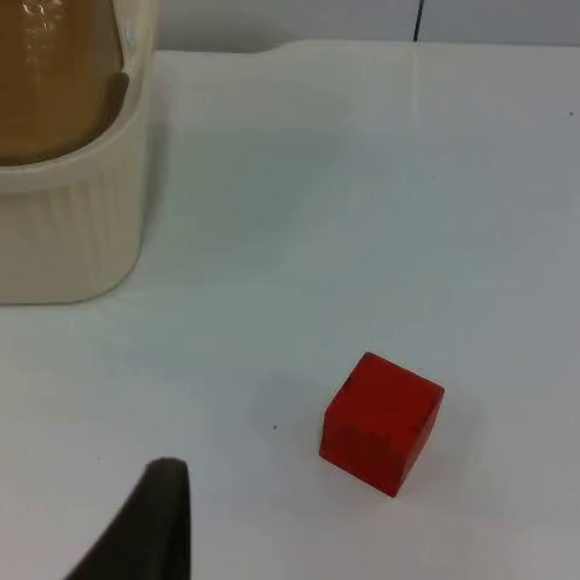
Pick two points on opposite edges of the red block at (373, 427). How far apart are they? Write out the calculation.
Physical size ≈ 6.9 cm
Endpoints: (349, 472), (406, 370)
Size in the image = sqrt((406 - 349)^2 + (472 - 370)^2) = 117 px
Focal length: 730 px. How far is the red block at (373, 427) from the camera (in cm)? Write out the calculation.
Distance = focal length * physical size / size in the image = 730 * 6.9 / 117 = 43.1 cm
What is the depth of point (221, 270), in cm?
54.9
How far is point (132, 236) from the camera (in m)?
0.527
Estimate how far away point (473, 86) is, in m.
0.684
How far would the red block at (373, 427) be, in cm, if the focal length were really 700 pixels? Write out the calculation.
Distance = focal length * physical size / size in the image = 700 * 6.9 / 117 = 41.3 cm
